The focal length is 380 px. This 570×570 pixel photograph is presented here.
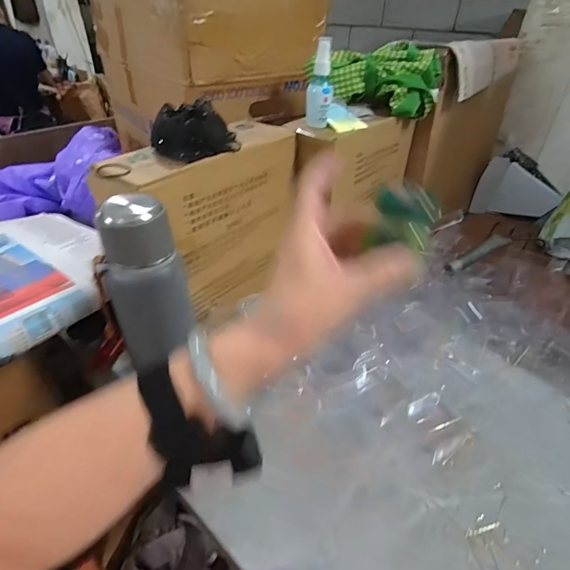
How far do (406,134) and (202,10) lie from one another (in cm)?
42.5

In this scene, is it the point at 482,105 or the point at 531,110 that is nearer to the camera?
the point at 482,105

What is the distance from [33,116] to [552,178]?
2726 millimetres

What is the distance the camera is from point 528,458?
45.2 centimetres

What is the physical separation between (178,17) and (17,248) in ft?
1.473

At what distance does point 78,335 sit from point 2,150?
1.064 meters

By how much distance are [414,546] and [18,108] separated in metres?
2.889

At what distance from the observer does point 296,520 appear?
397 millimetres

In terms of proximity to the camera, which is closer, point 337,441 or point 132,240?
point 132,240

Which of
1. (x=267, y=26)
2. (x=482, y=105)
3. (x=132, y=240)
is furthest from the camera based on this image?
(x=482, y=105)

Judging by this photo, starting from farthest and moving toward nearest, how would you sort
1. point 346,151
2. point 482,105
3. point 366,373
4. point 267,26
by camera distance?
point 482,105, point 267,26, point 346,151, point 366,373

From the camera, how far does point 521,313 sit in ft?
2.154

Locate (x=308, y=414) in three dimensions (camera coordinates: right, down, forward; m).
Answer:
(0.030, 0.165, 0.487)

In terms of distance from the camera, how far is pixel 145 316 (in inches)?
16.34

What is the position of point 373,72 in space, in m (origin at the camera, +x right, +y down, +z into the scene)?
(0.157, -0.374, 0.672)

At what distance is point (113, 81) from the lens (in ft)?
3.400

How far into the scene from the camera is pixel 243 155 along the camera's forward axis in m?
0.531

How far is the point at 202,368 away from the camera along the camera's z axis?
0.242m

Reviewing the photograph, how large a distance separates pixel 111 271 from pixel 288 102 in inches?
23.25

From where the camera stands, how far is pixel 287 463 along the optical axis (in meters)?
0.440

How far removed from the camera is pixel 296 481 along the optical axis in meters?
0.426

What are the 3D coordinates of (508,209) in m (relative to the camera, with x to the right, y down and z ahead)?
(0.588, -0.199, 1.003)

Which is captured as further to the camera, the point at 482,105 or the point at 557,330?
the point at 482,105
